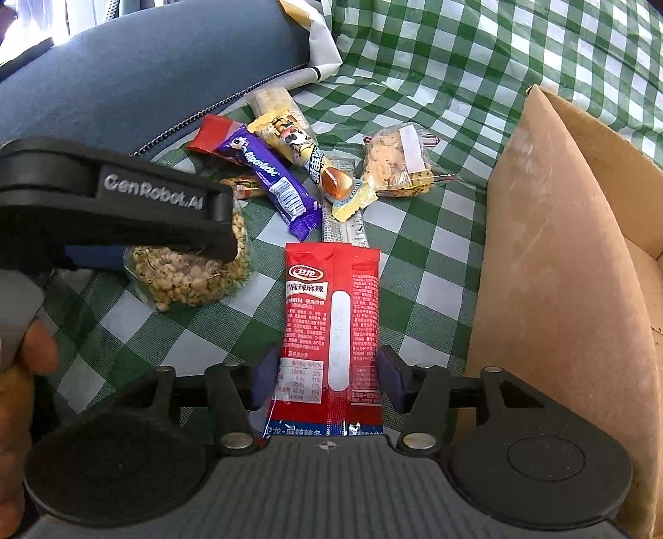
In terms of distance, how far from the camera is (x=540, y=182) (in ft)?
0.498

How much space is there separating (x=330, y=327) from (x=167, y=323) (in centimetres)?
11.2

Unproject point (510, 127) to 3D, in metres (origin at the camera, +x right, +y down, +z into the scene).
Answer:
(0.297, -0.246, 0.398)

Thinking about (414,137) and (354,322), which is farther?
(414,137)

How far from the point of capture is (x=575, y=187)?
0.106 meters

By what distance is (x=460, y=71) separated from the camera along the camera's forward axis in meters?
0.394

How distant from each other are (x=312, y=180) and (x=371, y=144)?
87 mm

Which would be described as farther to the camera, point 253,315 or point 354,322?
point 253,315

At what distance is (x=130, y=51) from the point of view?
6.72 inches

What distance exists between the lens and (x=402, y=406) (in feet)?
0.295

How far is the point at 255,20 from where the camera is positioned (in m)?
0.288

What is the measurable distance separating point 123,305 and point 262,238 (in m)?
0.118

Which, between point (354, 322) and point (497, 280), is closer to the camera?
point (354, 322)

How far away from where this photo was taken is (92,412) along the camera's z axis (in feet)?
0.180

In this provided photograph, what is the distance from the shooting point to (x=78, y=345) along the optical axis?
15.7 cm

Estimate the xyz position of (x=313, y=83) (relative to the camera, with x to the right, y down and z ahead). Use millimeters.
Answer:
(-21, -290, 398)

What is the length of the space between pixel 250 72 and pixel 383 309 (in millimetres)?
341
